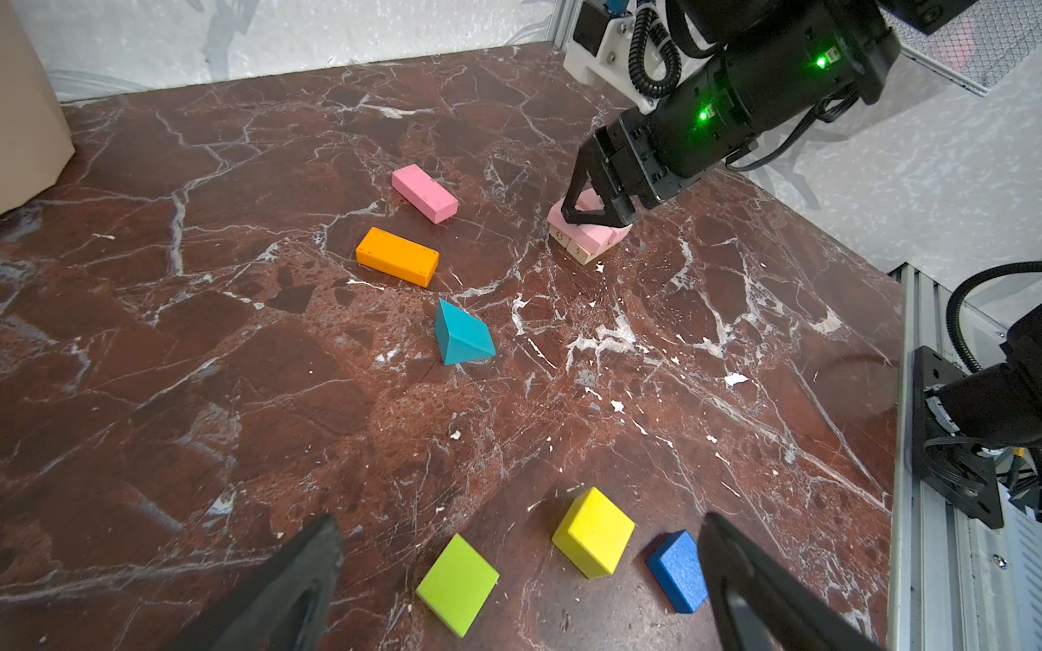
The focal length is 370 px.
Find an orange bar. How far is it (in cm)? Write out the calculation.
Position in the image: (385, 251)
Opposite edges: (360, 243), (434, 270)
Span in pixels = √((434 - 360)² + (270 - 243)²) = 79 px
Physical span ≈ 6.1 cm
Distance from the camera = focal length · physical span / span in pixels = 370 · 6.1 / 79 = 28.6 cm
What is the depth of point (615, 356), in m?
0.313
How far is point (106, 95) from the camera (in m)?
0.320
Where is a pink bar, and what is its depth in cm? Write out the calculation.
Position in the image: (410, 179)
Opposite edges: (397, 169), (450, 216)
Span in pixels = √((450 - 397)² + (216 - 169)²) = 71 px
Physical span ≈ 6.7 cm
Distance from the camera = focal length · physical span / span in pixels = 370 · 6.7 / 71 = 34.9 cm
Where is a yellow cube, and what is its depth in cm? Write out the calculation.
Position in the image: (591, 536)
Opposite edges: (571, 561), (619, 509)
Span in pixels = √((619 - 571)² + (561 - 509)²) = 71 px
Physical span ≈ 3.8 cm
Distance from the camera = focal length · physical span / span in pixels = 370 · 3.8 / 71 = 19.8 cm
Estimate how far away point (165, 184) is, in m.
0.286
